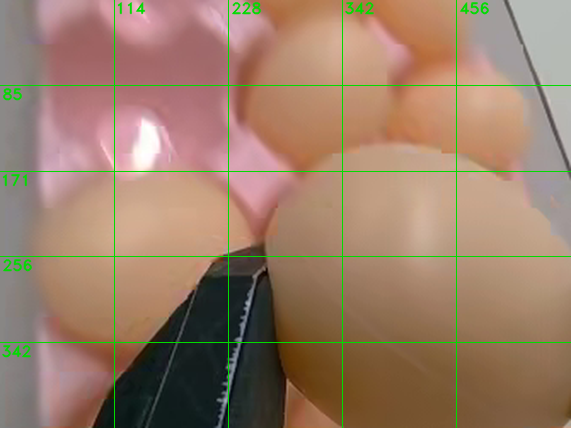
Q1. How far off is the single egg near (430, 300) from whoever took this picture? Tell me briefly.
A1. 7.7 centimetres or so.

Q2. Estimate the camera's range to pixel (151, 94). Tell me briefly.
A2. About 18.5 centimetres.

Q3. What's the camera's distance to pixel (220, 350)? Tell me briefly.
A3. Around 7.0 centimetres.

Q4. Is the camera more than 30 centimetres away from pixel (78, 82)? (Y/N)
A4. N

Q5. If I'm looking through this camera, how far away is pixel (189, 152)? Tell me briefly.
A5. Depth: 18.1 centimetres.

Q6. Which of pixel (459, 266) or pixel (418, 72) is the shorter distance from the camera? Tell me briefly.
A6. Pixel (459, 266), I think.

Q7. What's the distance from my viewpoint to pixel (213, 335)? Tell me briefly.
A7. I'd estimate 7.3 centimetres.

